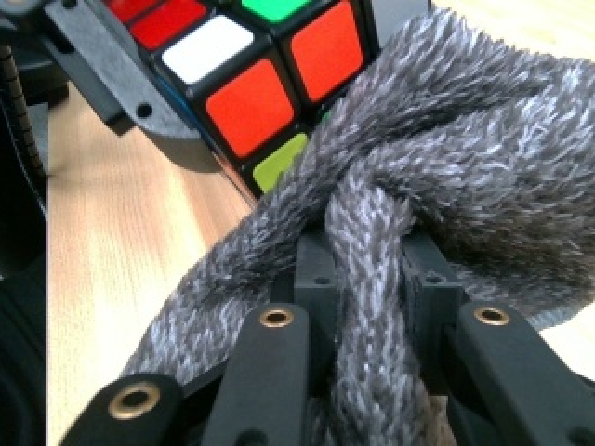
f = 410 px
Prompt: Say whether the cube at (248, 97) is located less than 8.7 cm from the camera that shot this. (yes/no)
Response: No

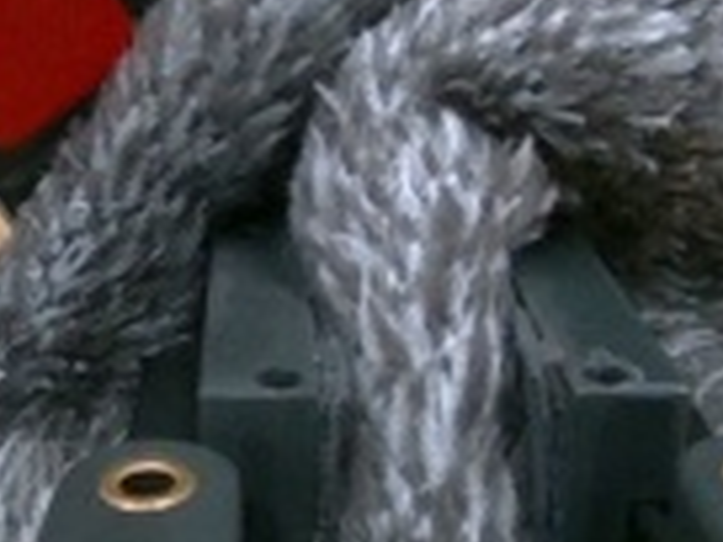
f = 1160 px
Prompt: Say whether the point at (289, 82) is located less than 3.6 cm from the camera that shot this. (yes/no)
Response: No

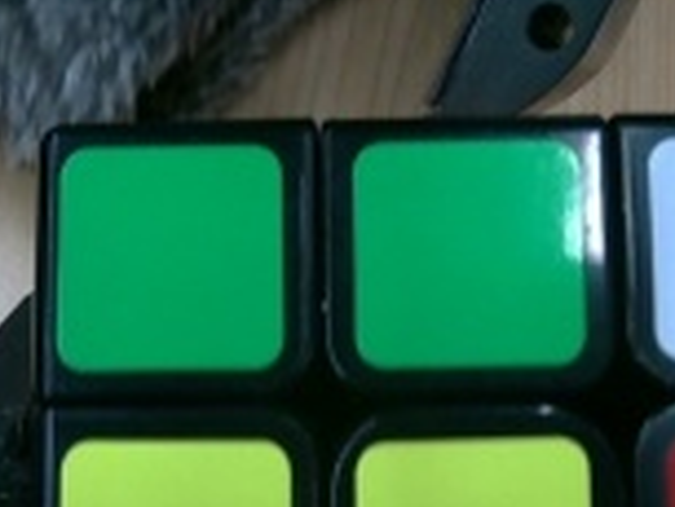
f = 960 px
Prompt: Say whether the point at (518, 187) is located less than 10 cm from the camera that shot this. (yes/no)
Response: Yes

